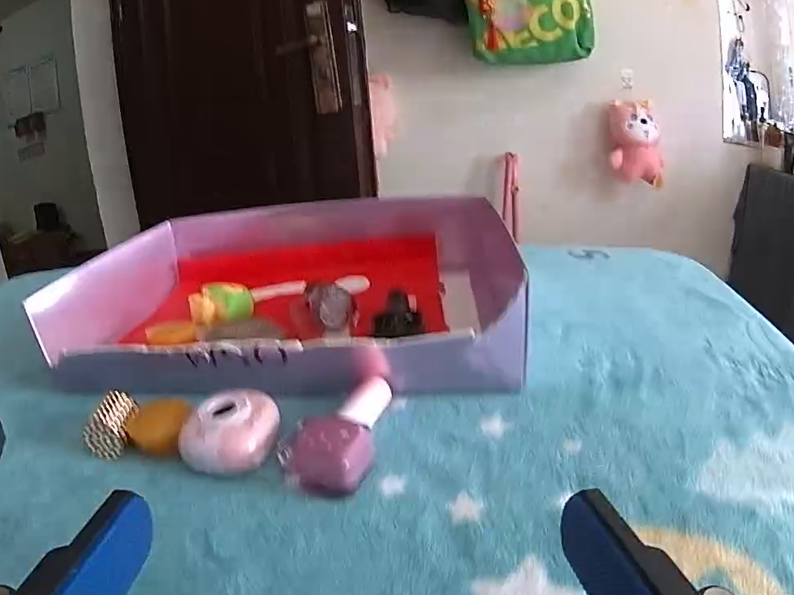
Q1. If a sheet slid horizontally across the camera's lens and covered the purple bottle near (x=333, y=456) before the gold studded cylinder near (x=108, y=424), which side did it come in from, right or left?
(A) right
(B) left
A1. (A)

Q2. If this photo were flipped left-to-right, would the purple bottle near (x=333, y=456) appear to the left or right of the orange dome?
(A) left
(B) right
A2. (A)

